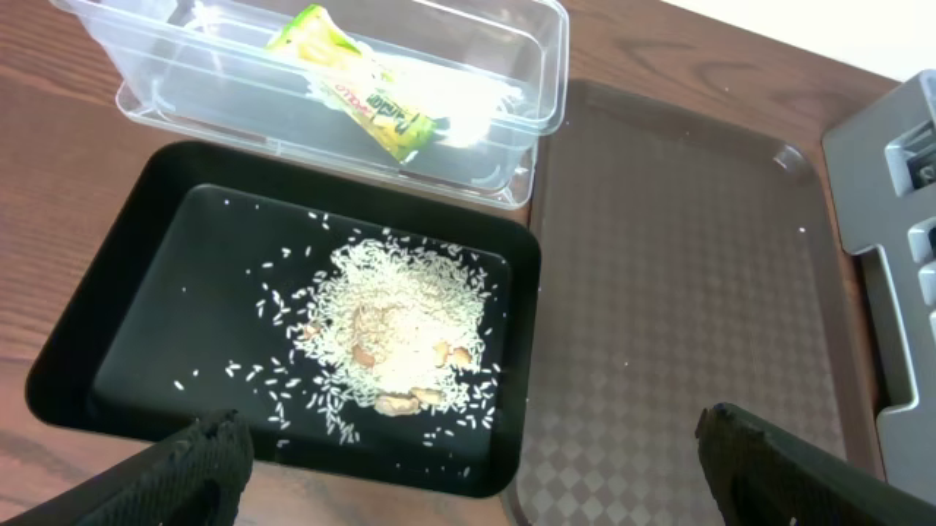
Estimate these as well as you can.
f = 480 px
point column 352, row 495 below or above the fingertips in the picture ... below
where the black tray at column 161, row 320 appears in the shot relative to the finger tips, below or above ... above
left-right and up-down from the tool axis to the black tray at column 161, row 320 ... 7.9 inches to the left / 3.7 inches down
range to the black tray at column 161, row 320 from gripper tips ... 11.3 inches
